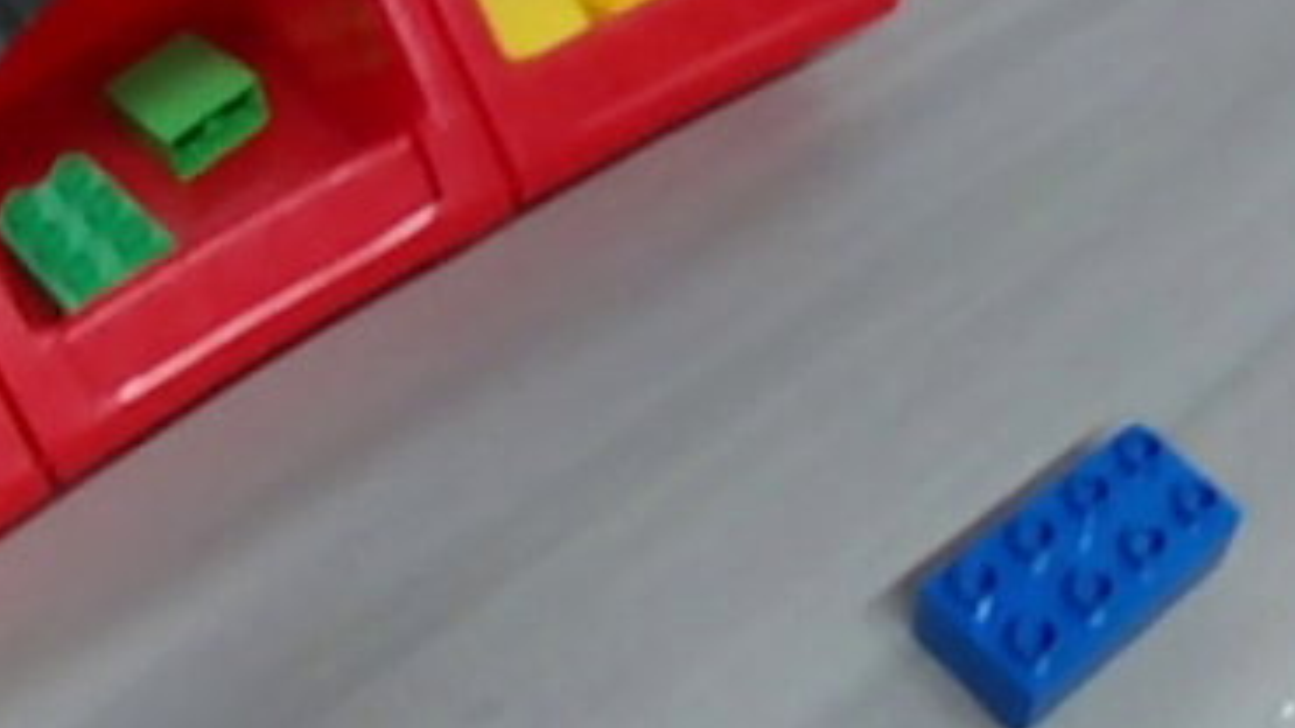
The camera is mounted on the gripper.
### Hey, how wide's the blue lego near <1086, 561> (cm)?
3.5 cm.

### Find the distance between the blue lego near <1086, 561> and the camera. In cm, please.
28.0 cm.

